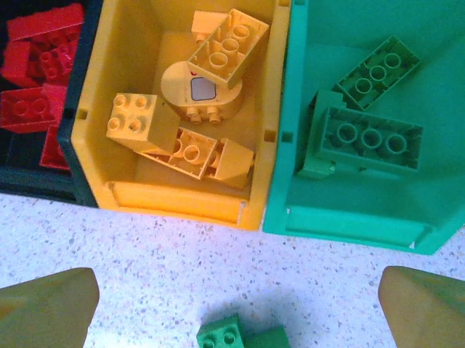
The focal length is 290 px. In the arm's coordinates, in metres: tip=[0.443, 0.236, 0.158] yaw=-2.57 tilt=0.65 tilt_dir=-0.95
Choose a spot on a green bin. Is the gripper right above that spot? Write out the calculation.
Green bin: pixel (349, 225)
Going straight down, the gripper lands at: (244, 252)
Gap right in the picture ≈ 0.071 m
Gap up in the picture ≈ 0.020 m
Picture right, in the arm's axes = (cos(yaw), sin(yaw)) = (cos(-2.57), sin(-2.57)) = (-0.841, -0.541)
Picture up, in the arm's axes = (-sin(yaw), cos(yaw)) = (0.541, -0.841)
Move = gap right * picture right + gap up * picture up = 0.071 * (-0.841, -0.541) + 0.020 * (0.541, -0.841) = (-0.049, -0.055) m
Goal = tip + move = (0.443, 0.236) + (-0.049, -0.055) = (0.394, 0.181) m
Distance to move = sqrt((-0.049)^2 + (-0.055)^2) = 0.074 m
Lined up (within 0.02 m)? 0.074 >= 0.02, so no
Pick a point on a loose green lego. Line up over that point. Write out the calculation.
Loose green lego: pixel (237, 335)
Going straight down, the gripper lands at: (244, 252)
Gap right in the picture ≈ -0.006 m
Gap up in the picture ≈ -0.058 m
Picture right, in the arm's axes = (cos(yaw), sin(yaw)) = (cos(-2.57), sin(-2.57)) = (-0.841, -0.541)
Picture up, in the arm's axes = (-sin(yaw), cos(yaw)) = (0.541, -0.841)
Move = gap right * picture right + gap up * picture up = -0.006 * (-0.841, -0.541) + (-0.058) * (0.541, -0.841) = (-0.026, 0.052) m
Goal = tip + move = (0.443, 0.236) + (-0.026, 0.052) = (0.417, 0.288) m
Distance to move = sqrt((-0.026)^2 + 0.052^2) = 0.058 m
Already lined up (within 0.02 m)? 0.058 >= 0.02, so no
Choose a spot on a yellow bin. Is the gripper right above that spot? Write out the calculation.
Yellow bin: pixel (181, 196)
Going straight down, the gripper lands at: (244, 252)
Gap right in the picture ≈ -0.042 m
Gap up in the picture ≈ 0.040 m
Picture right, in the arm's axes = (cos(yaw), sin(yaw)) = (cos(-2.57), sin(-2.57)) = (-0.841, -0.541)
Picture up, in the arm's axes = (-sin(yaw), cos(yaw)) = (0.541, -0.841)
Move = gap right * picture right + gap up * picture up = -0.042 * (-0.841, -0.541) + 0.040 * (0.541, -0.841) = (0.057, -0.011) m
Goal = tip + move = (0.443, 0.236) + (0.057, -0.011) = (0.500, 0.225) m
Distance to move = sqrt(0.057^2 + (-0.011)^2) = 0.058 m
Lined up (within 0.02 m)? 0.058 >= 0.02, so no
